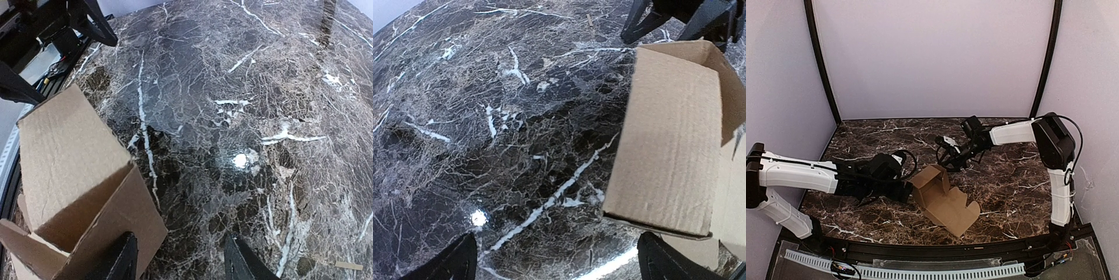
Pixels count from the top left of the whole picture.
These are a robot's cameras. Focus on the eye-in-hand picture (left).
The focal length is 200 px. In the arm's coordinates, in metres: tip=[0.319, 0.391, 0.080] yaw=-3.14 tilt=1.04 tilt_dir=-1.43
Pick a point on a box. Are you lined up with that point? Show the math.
Box: pixel (70, 157)
Spot straight below the gripper: (201, 247)
Error right in the image ≈ -0.050 m
Error up in the image ≈ 0.035 m
Image right, in the arm's axes = (cos(yaw), sin(yaw)) = (cos(-3.14), sin(-3.14)) = (-1.000, -0.002)
Image up, in the arm's axes = (-sin(yaw), cos(yaw)) = (0.002, -1.000)
Move = error right × image right + error up × image up = -0.050 × (-1.000, -0.002) + 0.035 × (0.002, -1.000) = (0.050, -0.035) m
Target = tip + move = (0.319, 0.391) + (0.050, -0.035) = (0.369, 0.356) m
Distance to move = √(0.050² + (-0.035)²) = 0.061 m
Lined up (within 0.02 m)? 0.061 ≥ 0.02, so no
